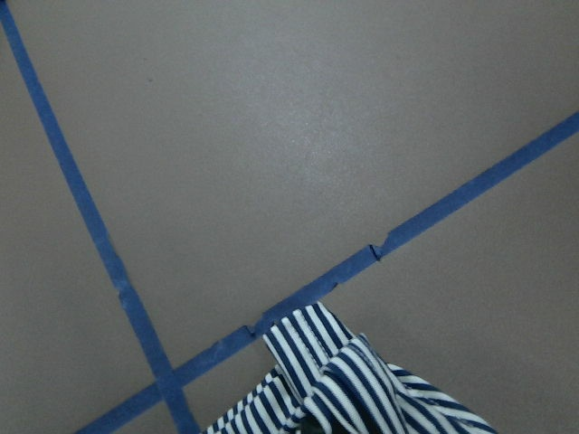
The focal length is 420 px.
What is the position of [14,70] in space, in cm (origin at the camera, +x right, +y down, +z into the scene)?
(-20.8, -10.9, 31.4)

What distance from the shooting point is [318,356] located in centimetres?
20.1

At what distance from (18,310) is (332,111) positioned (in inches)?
8.66

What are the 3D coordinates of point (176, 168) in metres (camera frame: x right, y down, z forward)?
(-0.071, -0.030, 0.263)

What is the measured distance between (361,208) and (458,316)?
75 millimetres

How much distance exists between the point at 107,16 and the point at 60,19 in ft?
0.133

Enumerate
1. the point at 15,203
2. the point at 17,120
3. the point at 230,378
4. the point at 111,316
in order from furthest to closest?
1. the point at 17,120
2. the point at 15,203
3. the point at 111,316
4. the point at 230,378

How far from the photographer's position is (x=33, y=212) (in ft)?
0.864

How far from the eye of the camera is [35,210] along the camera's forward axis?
26.4cm

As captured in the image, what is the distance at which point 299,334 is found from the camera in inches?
8.19

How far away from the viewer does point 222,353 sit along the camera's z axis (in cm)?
21.5

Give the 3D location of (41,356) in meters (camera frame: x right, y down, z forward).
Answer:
(-0.136, 0.077, 0.227)

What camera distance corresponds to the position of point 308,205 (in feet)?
0.792

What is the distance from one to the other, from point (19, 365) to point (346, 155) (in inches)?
8.56

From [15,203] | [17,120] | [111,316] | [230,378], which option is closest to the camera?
[230,378]

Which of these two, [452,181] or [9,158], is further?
[9,158]

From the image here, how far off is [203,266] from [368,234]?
9.4 centimetres

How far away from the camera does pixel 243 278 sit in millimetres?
230

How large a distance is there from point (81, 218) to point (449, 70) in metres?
0.247

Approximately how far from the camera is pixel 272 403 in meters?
0.195

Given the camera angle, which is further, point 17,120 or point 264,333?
point 17,120

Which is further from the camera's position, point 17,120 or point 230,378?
point 17,120

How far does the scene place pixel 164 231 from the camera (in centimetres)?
24.7
